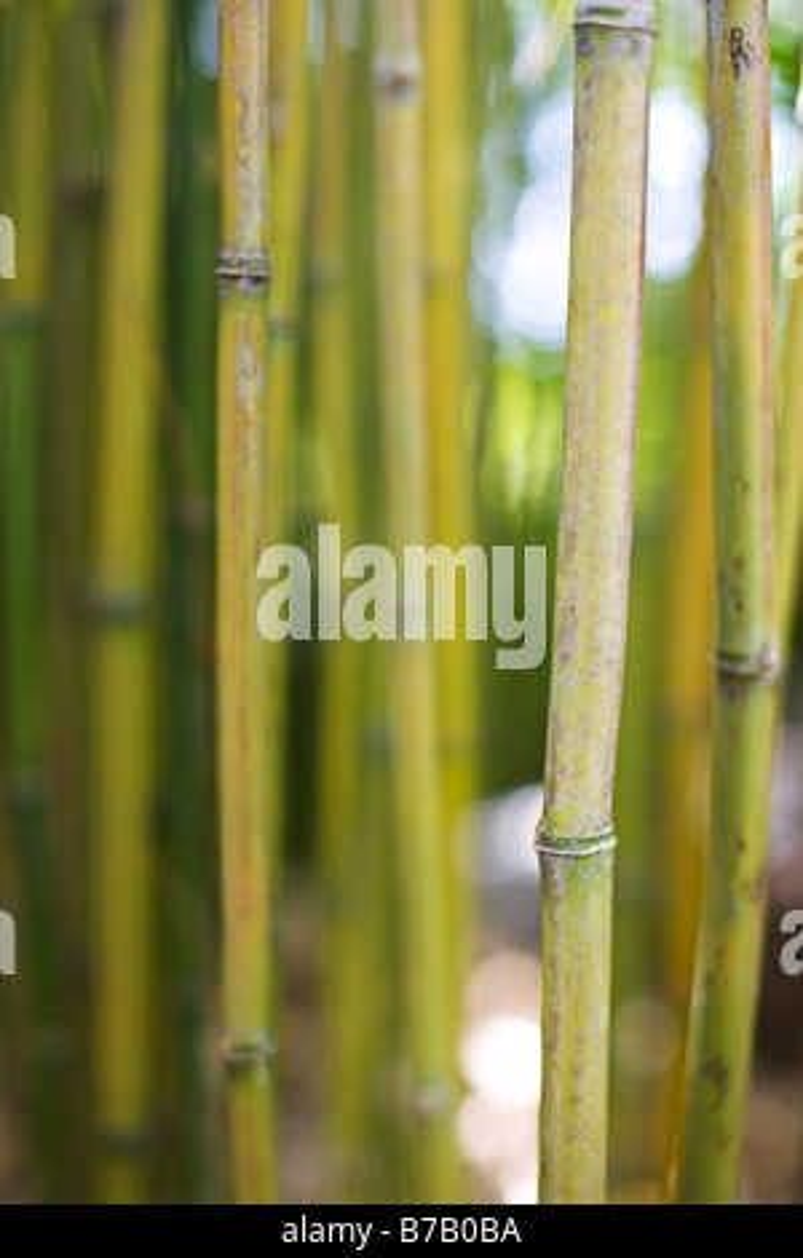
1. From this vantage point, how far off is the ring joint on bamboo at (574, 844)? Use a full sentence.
The ring joint on bamboo at (574, 844) appears at a camera distance of 926 mm.
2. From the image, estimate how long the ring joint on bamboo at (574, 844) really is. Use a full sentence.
Tip to tip, the ring joint on bamboo at (574, 844) measures about 38 mm.
